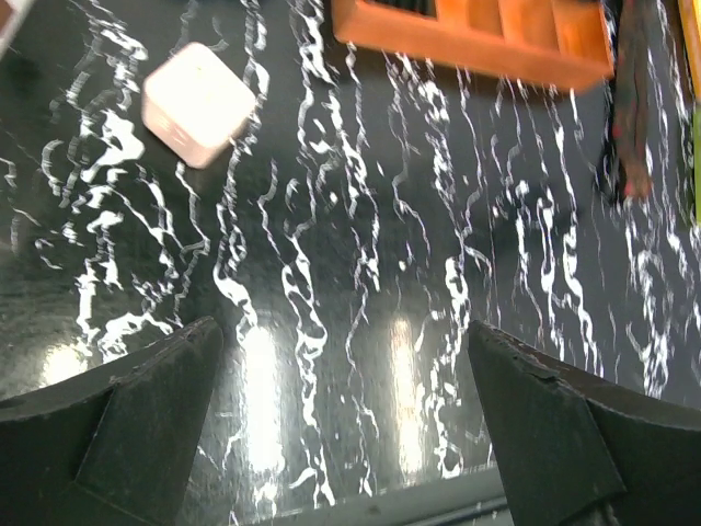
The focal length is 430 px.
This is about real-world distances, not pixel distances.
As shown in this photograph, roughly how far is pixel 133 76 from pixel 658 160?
2.208 ft

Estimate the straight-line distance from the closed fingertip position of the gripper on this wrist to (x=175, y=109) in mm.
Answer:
214

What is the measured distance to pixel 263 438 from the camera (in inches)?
13.01

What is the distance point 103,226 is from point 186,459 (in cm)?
24.9

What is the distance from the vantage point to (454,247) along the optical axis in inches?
17.07

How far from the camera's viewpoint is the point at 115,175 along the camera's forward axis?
31.5cm

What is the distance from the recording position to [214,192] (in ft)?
1.12

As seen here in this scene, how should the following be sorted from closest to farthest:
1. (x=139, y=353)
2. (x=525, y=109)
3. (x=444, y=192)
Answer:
(x=139, y=353) < (x=444, y=192) < (x=525, y=109)

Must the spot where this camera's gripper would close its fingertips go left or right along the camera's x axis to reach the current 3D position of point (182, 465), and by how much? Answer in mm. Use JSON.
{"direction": "left", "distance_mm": 43}

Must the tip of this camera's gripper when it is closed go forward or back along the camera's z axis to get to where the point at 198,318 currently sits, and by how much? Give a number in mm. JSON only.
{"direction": "forward", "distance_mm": 175}

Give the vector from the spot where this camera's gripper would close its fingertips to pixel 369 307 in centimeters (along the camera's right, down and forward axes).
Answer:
(1.8, 1.7, 23.5)

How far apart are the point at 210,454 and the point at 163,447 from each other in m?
0.24

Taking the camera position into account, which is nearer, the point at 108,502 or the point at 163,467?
the point at 108,502

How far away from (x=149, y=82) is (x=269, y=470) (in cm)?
29.1

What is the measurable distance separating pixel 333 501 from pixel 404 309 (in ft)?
0.57

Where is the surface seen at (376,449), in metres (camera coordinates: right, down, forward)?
(0.021, 0.158, 0.367)

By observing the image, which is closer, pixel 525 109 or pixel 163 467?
pixel 163 467

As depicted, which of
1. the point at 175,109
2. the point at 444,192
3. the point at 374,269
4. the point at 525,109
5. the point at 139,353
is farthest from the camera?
the point at 525,109

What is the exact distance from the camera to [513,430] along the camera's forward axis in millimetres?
109

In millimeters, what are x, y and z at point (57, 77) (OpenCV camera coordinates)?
(-215, -139, 308)

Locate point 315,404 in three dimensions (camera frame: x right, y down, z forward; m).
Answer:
(-0.030, 0.114, 0.352)

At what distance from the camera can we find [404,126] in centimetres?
43.0

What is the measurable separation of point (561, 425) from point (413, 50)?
0.44 metres

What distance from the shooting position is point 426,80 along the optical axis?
1.480ft

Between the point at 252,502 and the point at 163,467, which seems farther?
the point at 252,502

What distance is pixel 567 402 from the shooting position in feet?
0.27

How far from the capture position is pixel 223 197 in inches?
13.61
